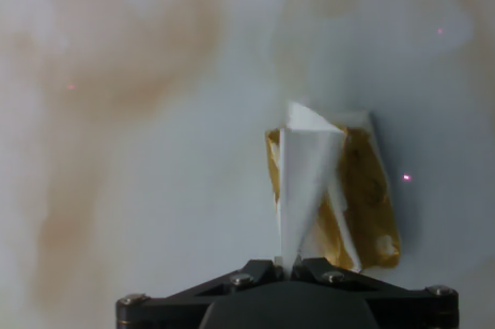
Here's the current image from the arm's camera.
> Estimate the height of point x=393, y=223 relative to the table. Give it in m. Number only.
0.018
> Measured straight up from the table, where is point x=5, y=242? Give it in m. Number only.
0.000
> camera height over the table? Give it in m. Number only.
0.408
